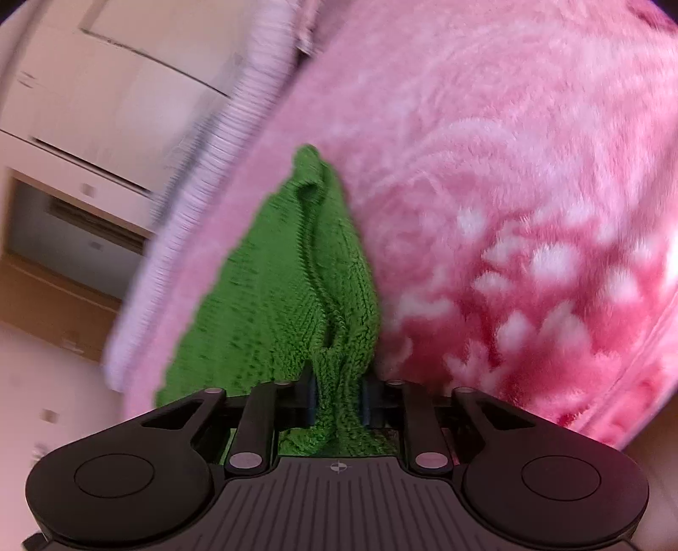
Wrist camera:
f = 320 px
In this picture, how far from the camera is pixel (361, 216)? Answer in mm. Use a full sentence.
The estimated depth of pixel (361, 216) from the camera is 213 mm.
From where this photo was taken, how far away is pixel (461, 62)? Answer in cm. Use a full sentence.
The z-distance from the camera to pixel (461, 62) is 17.7 cm.
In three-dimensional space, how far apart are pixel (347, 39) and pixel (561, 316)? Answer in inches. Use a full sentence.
The segment joining pixel (347, 39) and pixel (561, 316) has a length of 24.3 in.
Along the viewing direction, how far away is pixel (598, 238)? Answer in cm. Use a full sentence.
The distance from the camera to pixel (598, 238) is 8.8 cm.
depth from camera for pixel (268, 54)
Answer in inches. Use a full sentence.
Pixel (268, 54) is at a depth of 22.1 in.
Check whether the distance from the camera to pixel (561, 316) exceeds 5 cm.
Yes.
